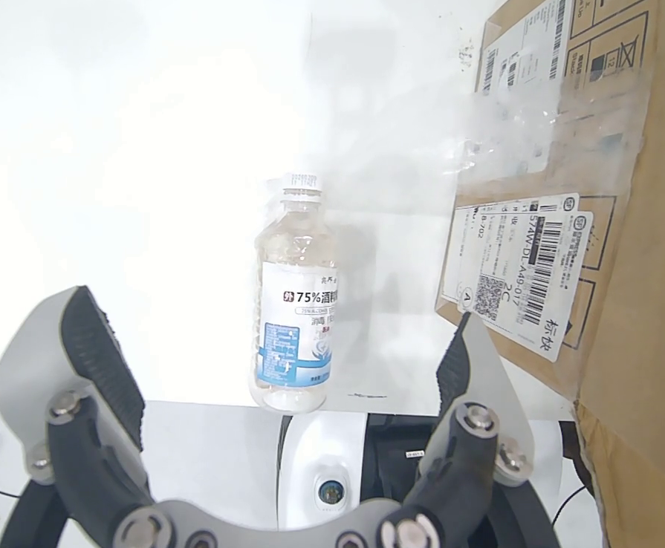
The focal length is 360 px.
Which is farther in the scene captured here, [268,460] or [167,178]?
[268,460]

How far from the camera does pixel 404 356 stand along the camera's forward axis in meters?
0.339

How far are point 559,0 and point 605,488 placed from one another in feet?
0.819

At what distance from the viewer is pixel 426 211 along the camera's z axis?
31.7 cm

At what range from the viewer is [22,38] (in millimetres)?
241

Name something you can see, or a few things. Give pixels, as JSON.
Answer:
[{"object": "clear bottle", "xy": [297, 305]}]

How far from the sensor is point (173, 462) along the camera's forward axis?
96.3cm

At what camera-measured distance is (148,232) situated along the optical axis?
283mm

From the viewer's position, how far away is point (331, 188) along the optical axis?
0.987 feet

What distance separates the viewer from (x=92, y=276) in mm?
281

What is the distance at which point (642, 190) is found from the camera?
0.508 feet

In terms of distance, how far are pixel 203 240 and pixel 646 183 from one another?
0.271m

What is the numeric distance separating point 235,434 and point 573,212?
1.024 meters

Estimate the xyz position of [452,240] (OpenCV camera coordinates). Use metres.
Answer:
(0.099, -0.028, 0.316)

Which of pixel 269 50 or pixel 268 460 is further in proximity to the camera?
pixel 268 460

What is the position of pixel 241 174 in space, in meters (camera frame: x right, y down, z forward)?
(-0.074, -0.082, 0.287)

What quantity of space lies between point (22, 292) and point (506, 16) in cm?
44.4

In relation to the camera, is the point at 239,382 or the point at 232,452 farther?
the point at 232,452
